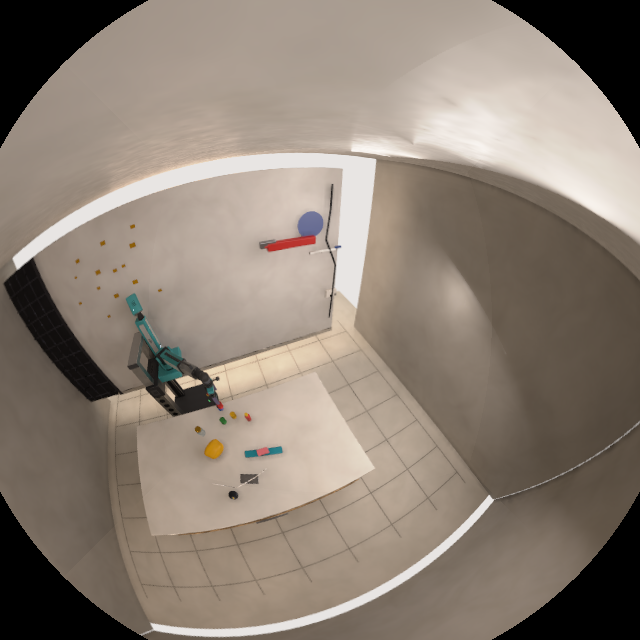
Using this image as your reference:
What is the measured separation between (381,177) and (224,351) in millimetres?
2693

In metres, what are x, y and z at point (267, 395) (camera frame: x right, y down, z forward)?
(-0.466, 0.670, 1.825)

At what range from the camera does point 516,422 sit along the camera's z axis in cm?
124.8

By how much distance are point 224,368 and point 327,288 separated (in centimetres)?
187.4

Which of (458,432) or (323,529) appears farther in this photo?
(458,432)

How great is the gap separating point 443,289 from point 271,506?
231.3 cm

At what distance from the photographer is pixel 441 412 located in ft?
7.194

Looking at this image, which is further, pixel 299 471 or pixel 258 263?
pixel 258 263

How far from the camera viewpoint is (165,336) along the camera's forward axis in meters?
1.862

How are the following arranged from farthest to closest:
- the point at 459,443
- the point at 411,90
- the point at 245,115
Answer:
the point at 459,443, the point at 245,115, the point at 411,90

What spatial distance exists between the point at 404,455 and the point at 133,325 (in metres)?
3.214

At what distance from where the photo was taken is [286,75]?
11.2cm

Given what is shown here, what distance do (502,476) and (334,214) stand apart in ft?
10.932

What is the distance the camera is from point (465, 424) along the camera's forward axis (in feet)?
6.077

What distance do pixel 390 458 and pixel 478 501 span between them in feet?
4.432

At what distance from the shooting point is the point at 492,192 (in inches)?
41.90

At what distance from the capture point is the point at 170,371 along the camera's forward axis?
5.496ft

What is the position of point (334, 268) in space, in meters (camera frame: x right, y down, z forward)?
(0.154, -0.547, 2.278)

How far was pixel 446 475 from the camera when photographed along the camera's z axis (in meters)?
1.790

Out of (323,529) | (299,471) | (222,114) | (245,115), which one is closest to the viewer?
(222,114)

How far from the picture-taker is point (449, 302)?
5.949 ft

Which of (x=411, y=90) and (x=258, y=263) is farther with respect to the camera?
(x=258, y=263)

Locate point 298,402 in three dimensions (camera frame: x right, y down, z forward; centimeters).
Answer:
(-18.5, 71.1, 179.0)
